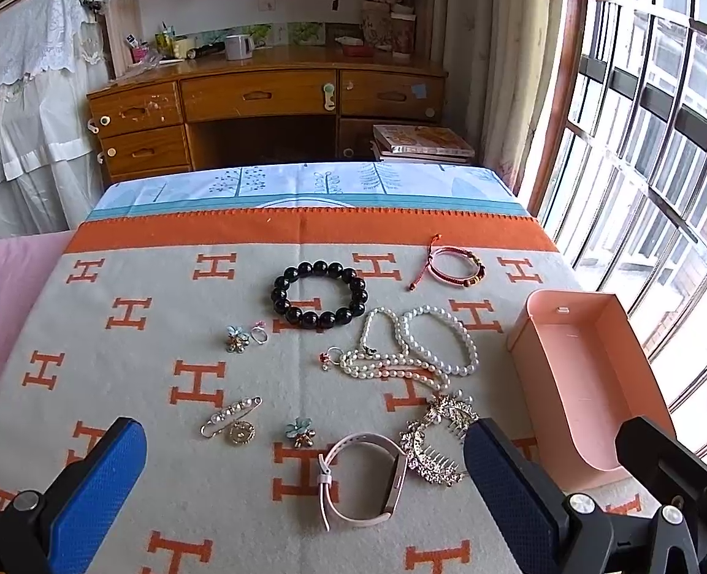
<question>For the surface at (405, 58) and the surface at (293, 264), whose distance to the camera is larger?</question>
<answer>The surface at (405, 58) is the more distant one.</answer>
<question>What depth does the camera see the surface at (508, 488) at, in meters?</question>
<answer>0.081 metres from the camera.</answer>
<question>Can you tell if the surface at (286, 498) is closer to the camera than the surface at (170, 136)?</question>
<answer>yep</answer>
